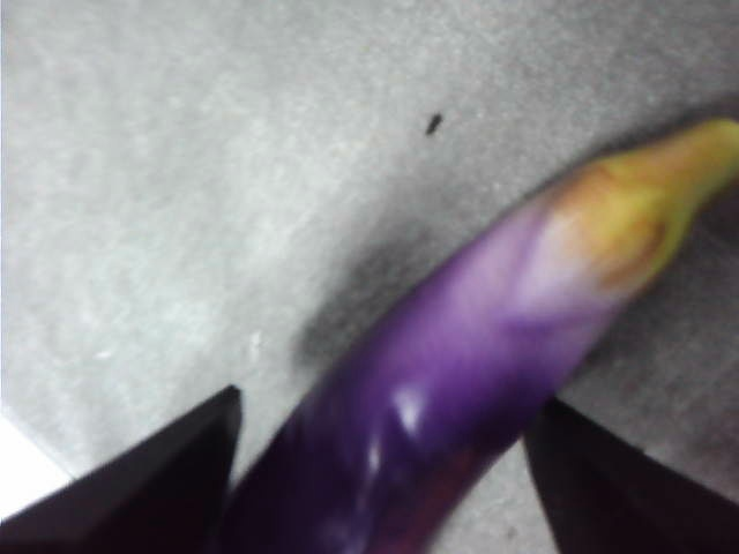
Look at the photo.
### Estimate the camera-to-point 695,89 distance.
9.8 centimetres

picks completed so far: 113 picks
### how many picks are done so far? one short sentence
113 picks are done so far.

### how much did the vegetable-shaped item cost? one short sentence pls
Can't tell the price from the photo.

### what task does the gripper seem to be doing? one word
Grasping

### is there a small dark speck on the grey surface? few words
Yes, a small dark speck.

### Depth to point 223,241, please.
13.2 centimetres

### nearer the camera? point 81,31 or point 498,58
point 498,58

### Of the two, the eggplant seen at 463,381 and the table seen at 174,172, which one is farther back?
the table

